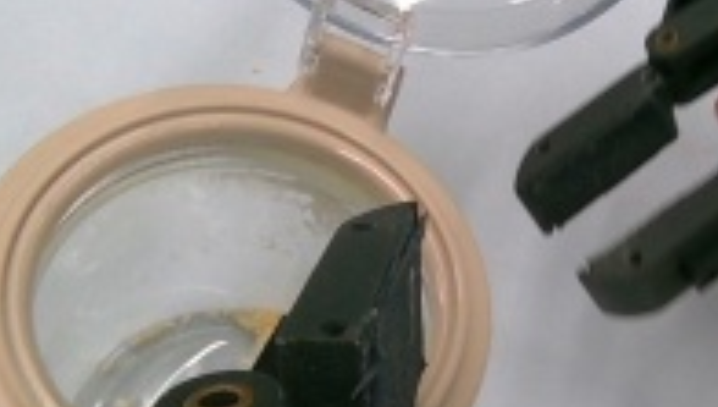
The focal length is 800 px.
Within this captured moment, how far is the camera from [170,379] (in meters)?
0.21

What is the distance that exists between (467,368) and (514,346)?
112mm

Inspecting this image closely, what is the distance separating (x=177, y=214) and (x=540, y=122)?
16.3 cm

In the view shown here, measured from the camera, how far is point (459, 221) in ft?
0.47

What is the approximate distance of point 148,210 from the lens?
15.3cm

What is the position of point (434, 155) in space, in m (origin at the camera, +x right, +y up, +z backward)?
(0.026, 0.016, -0.268)

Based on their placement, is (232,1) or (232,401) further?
(232,1)

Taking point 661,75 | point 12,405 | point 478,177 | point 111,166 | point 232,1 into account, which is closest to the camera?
point 12,405

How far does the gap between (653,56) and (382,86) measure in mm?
69

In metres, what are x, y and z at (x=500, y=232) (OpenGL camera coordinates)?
(0.046, -0.010, -0.256)

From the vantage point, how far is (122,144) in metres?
0.14

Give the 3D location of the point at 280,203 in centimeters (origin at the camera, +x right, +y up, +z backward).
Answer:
(-1.4, 0.0, -16.1)

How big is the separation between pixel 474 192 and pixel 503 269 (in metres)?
0.03

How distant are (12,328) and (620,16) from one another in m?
0.27

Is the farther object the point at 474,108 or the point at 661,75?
the point at 474,108

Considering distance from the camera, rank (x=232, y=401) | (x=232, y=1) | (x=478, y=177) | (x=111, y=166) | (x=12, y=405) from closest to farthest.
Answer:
(x=232, y=401)
(x=12, y=405)
(x=111, y=166)
(x=478, y=177)
(x=232, y=1)

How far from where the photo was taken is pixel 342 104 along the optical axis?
0.503 ft

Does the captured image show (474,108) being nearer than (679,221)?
No

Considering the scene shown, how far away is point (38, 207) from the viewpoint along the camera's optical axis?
0.431ft

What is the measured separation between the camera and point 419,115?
0.904 ft

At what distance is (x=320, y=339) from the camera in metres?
0.07

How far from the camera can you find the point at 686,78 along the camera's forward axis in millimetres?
177

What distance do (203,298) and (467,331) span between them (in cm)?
11.3
